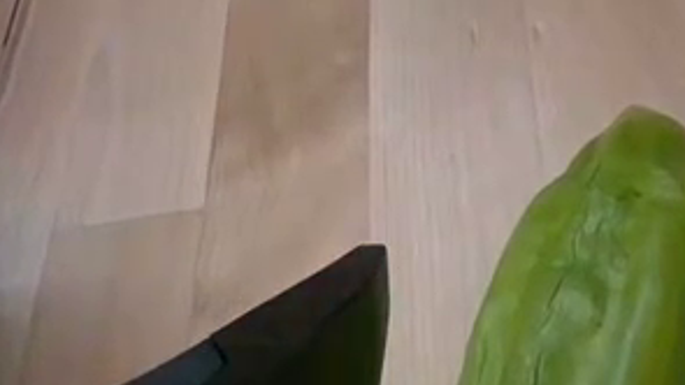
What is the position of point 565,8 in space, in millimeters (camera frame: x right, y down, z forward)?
(64, -53, 207)

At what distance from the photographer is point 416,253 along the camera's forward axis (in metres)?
0.193

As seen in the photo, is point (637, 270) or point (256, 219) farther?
point (256, 219)

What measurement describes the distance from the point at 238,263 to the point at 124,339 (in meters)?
0.035

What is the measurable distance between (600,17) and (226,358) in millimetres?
165

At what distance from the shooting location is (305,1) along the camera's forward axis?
9.54 inches

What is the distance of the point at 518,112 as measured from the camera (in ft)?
0.652

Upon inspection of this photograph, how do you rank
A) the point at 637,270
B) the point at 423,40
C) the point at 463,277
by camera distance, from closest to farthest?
the point at 637,270
the point at 463,277
the point at 423,40

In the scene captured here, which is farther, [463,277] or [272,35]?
[272,35]

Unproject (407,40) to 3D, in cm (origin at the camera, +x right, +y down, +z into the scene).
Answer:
(2.0, -4.5, 22.2)

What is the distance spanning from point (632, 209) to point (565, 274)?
0.70 inches

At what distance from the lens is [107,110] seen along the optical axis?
0.250 meters

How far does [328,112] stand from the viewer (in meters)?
0.221

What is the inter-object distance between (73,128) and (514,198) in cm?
14.1

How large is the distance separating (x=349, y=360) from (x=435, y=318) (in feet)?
0.335

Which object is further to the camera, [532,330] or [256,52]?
[256,52]

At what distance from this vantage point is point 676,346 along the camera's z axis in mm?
121

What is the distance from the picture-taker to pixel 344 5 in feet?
0.776

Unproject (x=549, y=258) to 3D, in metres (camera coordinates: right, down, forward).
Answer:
(0.038, 0.012, 0.135)

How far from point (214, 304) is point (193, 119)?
0.060 meters

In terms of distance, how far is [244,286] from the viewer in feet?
0.680

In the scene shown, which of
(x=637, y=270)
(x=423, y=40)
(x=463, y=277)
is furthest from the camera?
(x=423, y=40)

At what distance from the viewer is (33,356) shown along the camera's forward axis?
0.726ft
